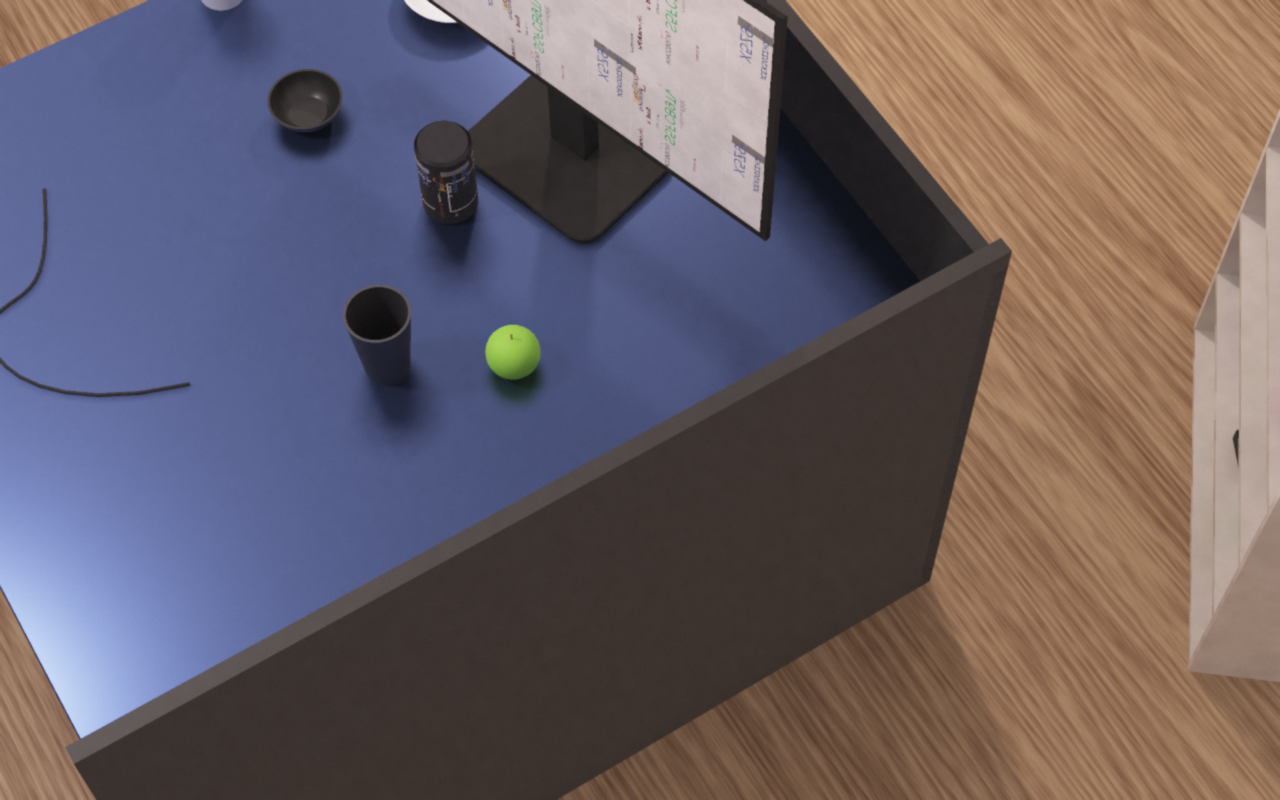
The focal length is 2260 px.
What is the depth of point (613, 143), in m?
2.70
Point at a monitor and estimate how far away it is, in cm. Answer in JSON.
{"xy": [642, 90], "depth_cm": 244.9}
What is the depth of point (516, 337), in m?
2.52
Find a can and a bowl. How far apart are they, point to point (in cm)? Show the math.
Can: pixel (446, 172), depth ~ 256.3 cm
Bowl: pixel (305, 100), depth ~ 274.5 cm
Offset in the image plane ~ 21.5 cm
Depth offset = 274.5 - 256.3 = 18.2 cm
Straight-line distance = sqrt(offset in the image plane**2 + depth offset**2) = sqrt(21.5**2 + 18.2**2) = 28.2 cm
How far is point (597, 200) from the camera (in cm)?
266.2
